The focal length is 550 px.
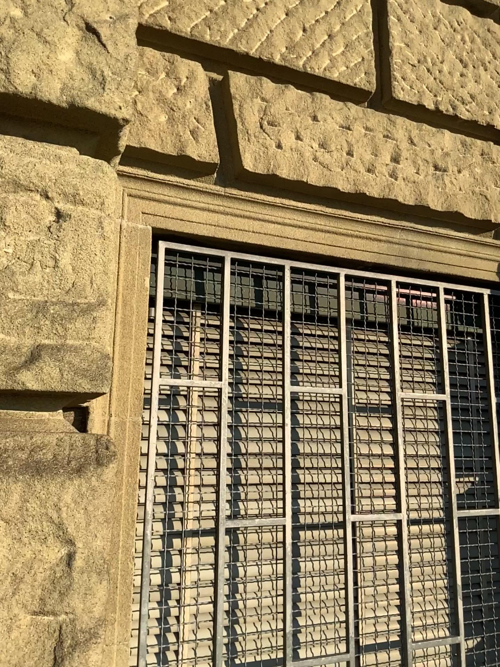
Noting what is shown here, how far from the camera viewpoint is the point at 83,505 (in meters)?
0.84

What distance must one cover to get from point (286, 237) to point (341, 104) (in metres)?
0.46

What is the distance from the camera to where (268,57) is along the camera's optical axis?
1.64 meters

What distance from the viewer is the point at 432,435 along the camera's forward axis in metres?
1.90

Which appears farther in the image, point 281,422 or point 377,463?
point 377,463

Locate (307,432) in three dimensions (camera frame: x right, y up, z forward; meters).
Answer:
(0.18, -0.32, 1.67)

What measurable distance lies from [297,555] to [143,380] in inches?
26.4

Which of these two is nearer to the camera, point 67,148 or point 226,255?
point 67,148

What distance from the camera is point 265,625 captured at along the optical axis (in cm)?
155

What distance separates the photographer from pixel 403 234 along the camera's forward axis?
1.80m

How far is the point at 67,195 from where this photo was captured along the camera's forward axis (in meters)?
0.98

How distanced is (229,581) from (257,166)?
1162 mm

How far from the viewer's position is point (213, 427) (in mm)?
1604

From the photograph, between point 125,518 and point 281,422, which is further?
point 281,422

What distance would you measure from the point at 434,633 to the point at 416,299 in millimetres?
1089

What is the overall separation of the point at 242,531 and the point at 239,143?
1098 millimetres

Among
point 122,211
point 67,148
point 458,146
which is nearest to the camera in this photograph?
point 67,148

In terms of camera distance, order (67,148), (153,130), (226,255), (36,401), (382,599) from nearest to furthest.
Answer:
(36,401)
(67,148)
(153,130)
(226,255)
(382,599)

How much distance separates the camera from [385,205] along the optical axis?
5.73 feet

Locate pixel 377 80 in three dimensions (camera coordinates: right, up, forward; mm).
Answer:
(426, 813, 1827)

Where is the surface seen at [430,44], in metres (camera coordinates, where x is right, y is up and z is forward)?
(0.63, 0.98, 1.91)

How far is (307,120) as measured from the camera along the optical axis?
164 cm

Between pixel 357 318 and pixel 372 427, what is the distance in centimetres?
36
